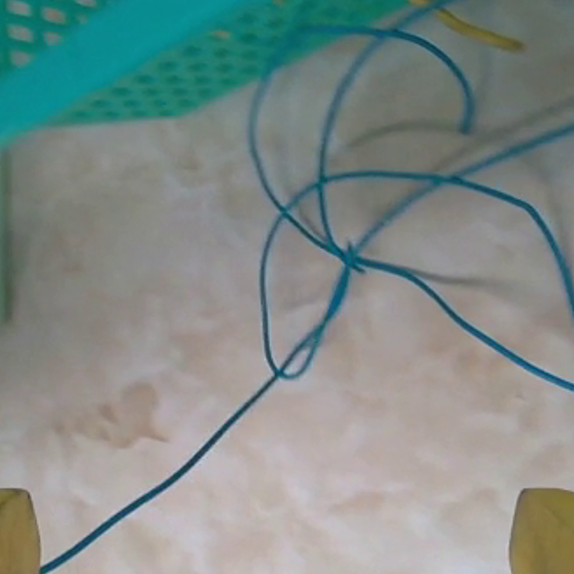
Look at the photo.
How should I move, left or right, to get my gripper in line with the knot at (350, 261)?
Pretty sure it's right.
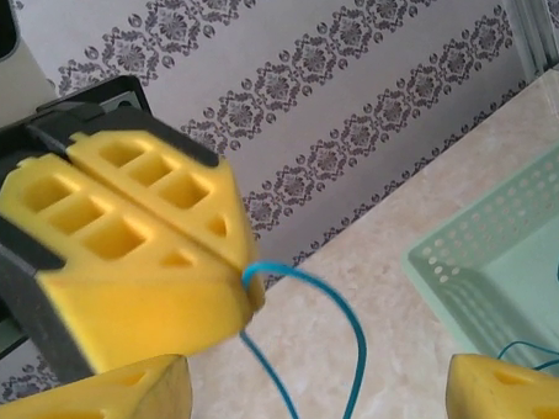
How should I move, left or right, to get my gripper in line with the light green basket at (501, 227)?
Pretty sure it's right.
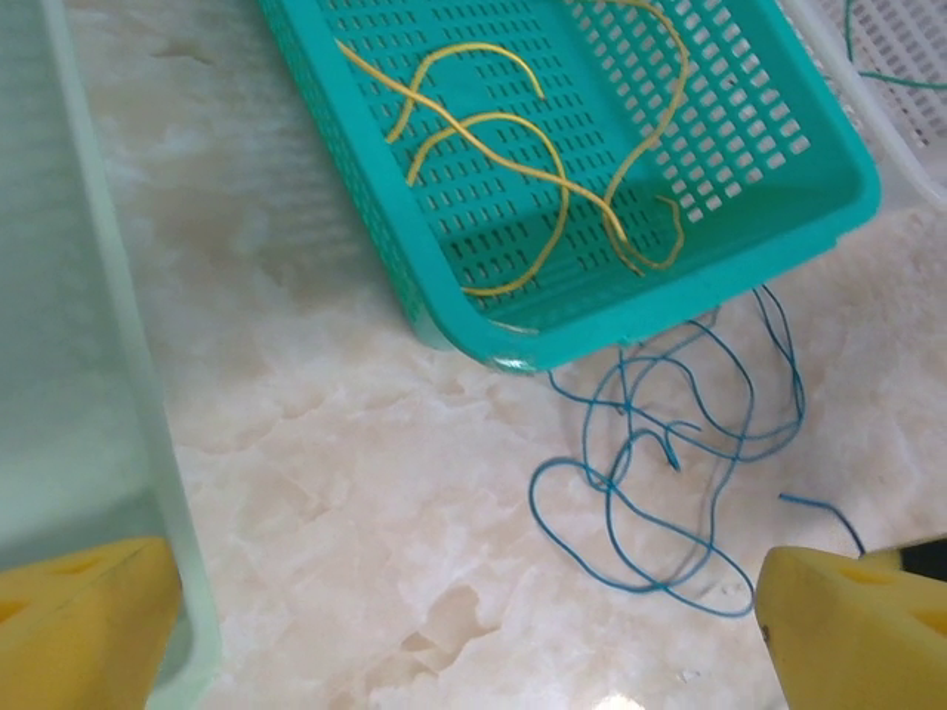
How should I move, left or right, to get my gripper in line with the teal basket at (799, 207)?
Pretty sure it's right.
